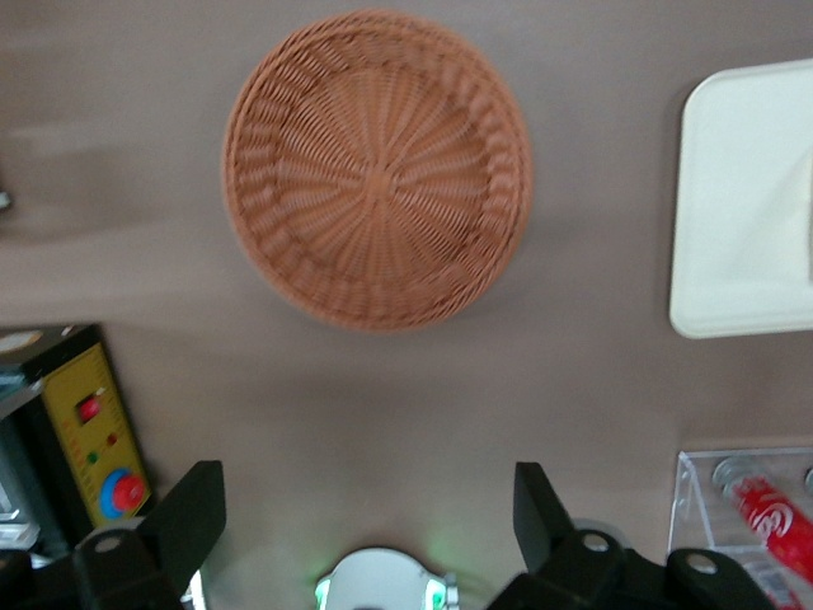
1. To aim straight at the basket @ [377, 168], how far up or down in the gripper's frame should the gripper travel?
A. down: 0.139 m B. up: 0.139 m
B. up: 0.139 m
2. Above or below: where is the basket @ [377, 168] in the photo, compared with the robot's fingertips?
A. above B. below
A. above
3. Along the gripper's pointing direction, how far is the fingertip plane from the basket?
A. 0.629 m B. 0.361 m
B. 0.361 m
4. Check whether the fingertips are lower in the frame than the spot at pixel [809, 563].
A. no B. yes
A. no
